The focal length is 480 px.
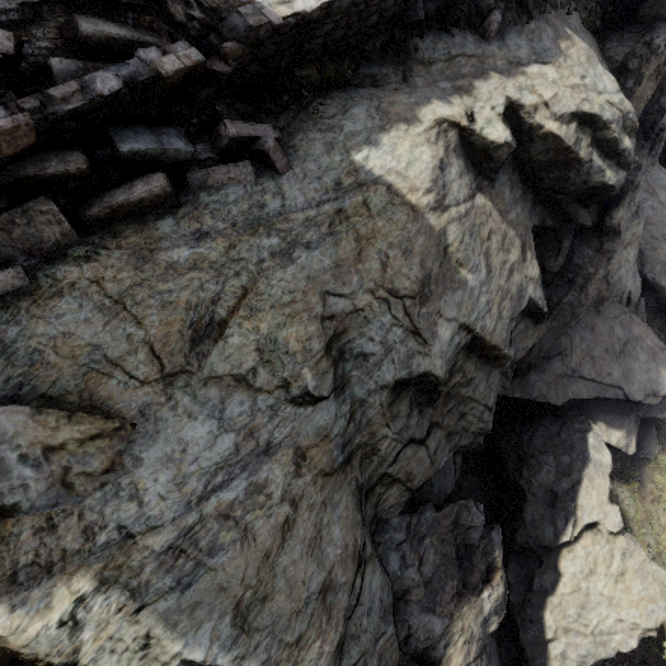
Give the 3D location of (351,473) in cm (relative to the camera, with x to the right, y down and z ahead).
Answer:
(20, 136, 478)

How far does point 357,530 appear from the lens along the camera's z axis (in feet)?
15.3

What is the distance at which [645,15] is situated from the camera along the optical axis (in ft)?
29.0

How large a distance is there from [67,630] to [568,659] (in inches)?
343

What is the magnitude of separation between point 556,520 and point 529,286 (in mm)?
5153

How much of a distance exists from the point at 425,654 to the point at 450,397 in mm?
3006

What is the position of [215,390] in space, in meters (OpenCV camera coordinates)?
(-0.92, 0.45, 4.03)

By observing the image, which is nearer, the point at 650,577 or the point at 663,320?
the point at 650,577

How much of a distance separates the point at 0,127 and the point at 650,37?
10319mm

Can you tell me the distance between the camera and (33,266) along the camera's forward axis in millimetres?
3972

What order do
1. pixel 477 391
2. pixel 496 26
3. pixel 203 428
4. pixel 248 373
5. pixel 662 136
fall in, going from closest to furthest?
pixel 203 428, pixel 248 373, pixel 477 391, pixel 496 26, pixel 662 136

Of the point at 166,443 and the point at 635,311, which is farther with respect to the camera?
the point at 635,311

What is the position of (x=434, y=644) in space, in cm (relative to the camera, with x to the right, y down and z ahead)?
(124, 371, 584)

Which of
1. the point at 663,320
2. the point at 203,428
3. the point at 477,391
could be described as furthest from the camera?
the point at 663,320

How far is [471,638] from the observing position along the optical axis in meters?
6.16

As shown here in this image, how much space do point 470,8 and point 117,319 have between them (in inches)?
255

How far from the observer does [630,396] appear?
1155 centimetres

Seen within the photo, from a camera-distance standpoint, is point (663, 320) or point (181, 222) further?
point (663, 320)

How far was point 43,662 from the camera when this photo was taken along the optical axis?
3306 mm

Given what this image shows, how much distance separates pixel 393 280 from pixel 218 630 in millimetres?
3279

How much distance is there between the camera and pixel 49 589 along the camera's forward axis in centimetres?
333

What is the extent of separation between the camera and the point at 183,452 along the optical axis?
3788mm

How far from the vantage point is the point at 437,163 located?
5.65m
